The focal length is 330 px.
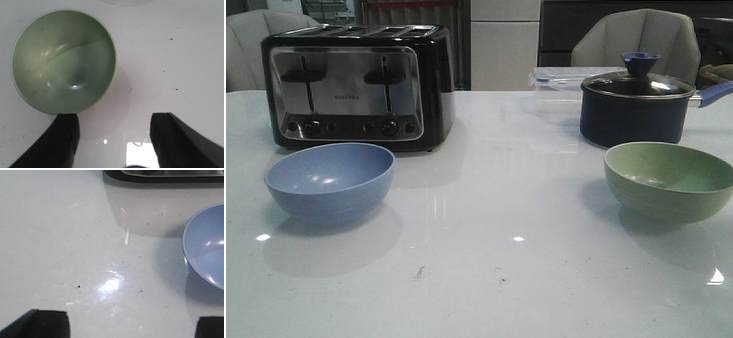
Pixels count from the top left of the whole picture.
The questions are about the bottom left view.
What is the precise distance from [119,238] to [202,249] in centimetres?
11.4

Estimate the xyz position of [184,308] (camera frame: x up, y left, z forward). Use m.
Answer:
(-0.065, -0.087, 0.386)

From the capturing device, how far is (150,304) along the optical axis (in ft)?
1.287

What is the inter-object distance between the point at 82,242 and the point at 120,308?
115 mm

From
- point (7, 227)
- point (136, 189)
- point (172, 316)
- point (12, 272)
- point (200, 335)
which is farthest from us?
point (136, 189)

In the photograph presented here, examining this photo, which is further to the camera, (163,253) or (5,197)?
(5,197)

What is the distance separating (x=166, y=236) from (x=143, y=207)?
6.4 cm

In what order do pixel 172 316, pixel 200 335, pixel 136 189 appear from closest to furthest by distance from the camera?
pixel 200 335
pixel 172 316
pixel 136 189

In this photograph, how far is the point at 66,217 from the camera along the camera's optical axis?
48.5 centimetres

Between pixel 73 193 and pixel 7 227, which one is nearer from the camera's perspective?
pixel 7 227

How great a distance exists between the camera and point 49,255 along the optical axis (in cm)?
44.5

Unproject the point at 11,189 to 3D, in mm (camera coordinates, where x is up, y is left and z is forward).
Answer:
(101, 154, 528)

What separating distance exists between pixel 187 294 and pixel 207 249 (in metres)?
0.072

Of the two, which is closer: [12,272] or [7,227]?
[12,272]

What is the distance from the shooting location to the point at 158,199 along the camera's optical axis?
0.496 metres

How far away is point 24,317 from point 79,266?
12.81 inches

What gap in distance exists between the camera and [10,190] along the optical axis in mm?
526

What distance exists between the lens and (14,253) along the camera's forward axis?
0.451 meters

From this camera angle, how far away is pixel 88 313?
1.279ft

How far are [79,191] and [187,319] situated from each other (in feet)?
0.861

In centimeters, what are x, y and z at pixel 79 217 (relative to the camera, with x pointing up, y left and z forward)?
(5.4, 4.7, 48.4)

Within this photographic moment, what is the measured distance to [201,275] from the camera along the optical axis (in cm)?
35.0

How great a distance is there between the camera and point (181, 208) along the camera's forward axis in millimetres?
484
